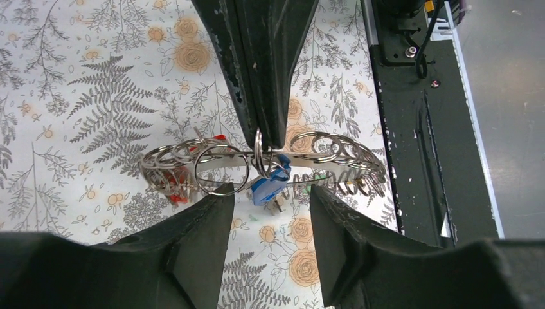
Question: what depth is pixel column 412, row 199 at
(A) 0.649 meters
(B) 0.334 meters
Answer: (B) 0.334 meters

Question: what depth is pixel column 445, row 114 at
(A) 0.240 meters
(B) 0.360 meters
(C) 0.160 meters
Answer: (B) 0.360 meters

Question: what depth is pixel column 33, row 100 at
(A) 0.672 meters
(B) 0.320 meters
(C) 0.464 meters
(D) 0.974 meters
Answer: (B) 0.320 meters

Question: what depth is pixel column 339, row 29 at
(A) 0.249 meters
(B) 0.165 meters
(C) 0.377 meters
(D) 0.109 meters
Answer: (C) 0.377 meters

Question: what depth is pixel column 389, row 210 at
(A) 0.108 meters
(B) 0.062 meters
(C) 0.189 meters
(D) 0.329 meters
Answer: (D) 0.329 meters

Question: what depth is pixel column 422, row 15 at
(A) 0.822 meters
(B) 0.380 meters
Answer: (B) 0.380 meters

